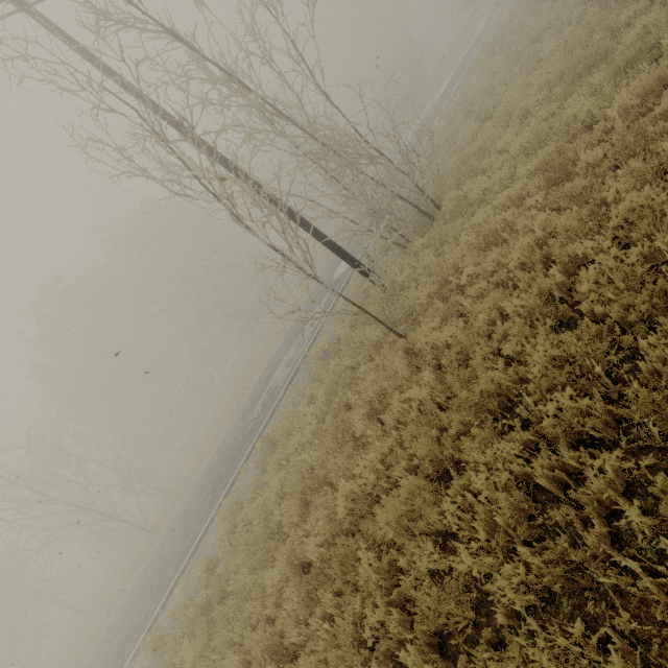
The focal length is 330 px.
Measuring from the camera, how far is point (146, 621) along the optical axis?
11711mm

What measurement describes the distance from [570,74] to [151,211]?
3282cm

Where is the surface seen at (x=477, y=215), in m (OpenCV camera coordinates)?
(3.50, -2.89, 8.15)

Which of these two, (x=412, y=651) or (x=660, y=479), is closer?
(x=660, y=479)

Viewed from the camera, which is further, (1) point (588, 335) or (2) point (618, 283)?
(2) point (618, 283)

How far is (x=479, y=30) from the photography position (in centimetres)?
2745

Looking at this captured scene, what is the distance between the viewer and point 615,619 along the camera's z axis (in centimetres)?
271

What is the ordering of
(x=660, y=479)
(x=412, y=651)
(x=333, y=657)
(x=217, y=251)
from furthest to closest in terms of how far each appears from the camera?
(x=217, y=251) → (x=333, y=657) → (x=412, y=651) → (x=660, y=479)

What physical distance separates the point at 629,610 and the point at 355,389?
6140 millimetres

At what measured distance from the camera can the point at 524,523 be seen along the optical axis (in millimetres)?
3545

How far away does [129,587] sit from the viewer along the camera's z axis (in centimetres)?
1809

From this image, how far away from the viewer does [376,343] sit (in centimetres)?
943

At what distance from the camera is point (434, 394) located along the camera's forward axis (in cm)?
598

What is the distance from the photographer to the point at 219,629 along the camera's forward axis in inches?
280

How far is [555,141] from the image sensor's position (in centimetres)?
694

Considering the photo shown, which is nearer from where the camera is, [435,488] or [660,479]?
[660,479]

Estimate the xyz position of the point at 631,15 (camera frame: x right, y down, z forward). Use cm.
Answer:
(672, -719, 754)

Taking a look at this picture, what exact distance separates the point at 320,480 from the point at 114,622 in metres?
16.0

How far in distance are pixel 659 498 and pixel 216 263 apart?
33.5 metres

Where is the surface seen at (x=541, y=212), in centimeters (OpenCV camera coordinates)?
(372, -218, 600)

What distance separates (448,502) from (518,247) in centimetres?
473

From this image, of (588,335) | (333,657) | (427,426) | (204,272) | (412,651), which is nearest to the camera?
(412,651)

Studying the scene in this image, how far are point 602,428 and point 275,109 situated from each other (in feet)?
30.3
